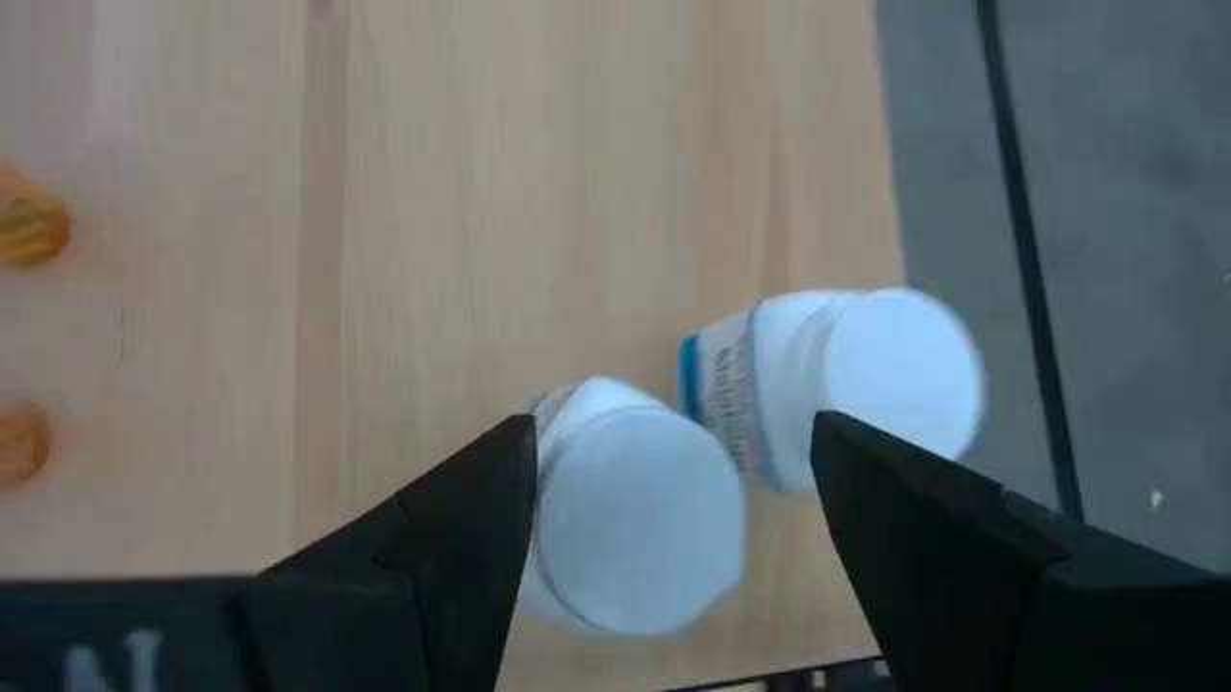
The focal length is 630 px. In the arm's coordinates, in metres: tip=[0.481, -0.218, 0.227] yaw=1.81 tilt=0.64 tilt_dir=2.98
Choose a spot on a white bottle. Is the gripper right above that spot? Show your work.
White bottle: pixel (635, 558)
Going straight down, the gripper lands at: (674, 452)
Offset right in the image ≈ -0.012 m
Offset up in the image ≈ -0.016 m
Image right, in the arm's axes = (cos(yaw), sin(yaw)) = (cos(1.81), sin(1.81)) = (-0.237, 0.972)
Image up, in the arm's axes = (-sin(yaw), cos(yaw)) = (-0.972, -0.237)
Move = offset right · image right + offset up · image up = -0.012 · (-0.237, 0.972) + (-0.016) · (-0.972, -0.237) = (0.018, -0.008) m
Target = tip + move = (0.481, -0.218) + (0.018, -0.008) = (0.499, -0.226) m
Distance to move = √(0.018² + (-0.008)²) = 0.01970 m
Lined up (within 0.02 m)? 0.01970 < 0.02, so yes
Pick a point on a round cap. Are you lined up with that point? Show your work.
Round cap: pixel (899, 368)
Going straight down, the gripper lands at: (674, 452)
Offset right in the image ≈ 0.051 m
Offset up in the image ≈ 0.018 m
Image right, in the arm's axes = (cos(yaw), sin(yaw)) = (cos(1.81), sin(1.81)) = (-0.237, 0.972)
Image up, in the arm's axes = (-sin(yaw), cos(yaw)) = (-0.972, -0.237)
Move = offset right · image right + offset up · image up = 0.051 · (-0.237, 0.972) + 0.018 · (-0.972, -0.237) = (-0.030, 0.045) m
Target = tip + move = (0.481, -0.218) + (-0.030, 0.045) = (0.451, -0.173) m
Distance to move = √((-0.030)² + 0.045²) = 0.054 m
Lined up (within 0.02 m)? 0.054 ≥ 0.02, so no
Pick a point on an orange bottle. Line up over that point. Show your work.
Orange bottle: pixel (35, 223)
Going straight down, the gripper lands at: (674, 452)
Offset right in the image ≈ -0.215 m
Offset up in the image ≈ 0.107 m
Image right, in the arm's axes = (cos(yaw), sin(yaw)) = (cos(1.81), sin(1.81)) = (-0.237, 0.972)
Image up, in the arm's axes = (-sin(yaw), cos(yaw)) = (-0.972, -0.237)
Move = offset right · image right + offset up · image up = -0.215 · (-0.237, 0.972) + 0.107 · (-0.972, -0.237) = (-0.053, -0.234) m
Target = tip + move = (0.481, -0.218) + (-0.053, -0.234) = (0.428, -0.452) m
Distance to move = √((-0.053)² + (-0.234)²) = 0.240 m
Lined up before moving (within 0.02 m)? 0.240 ≥ 0.02, so no
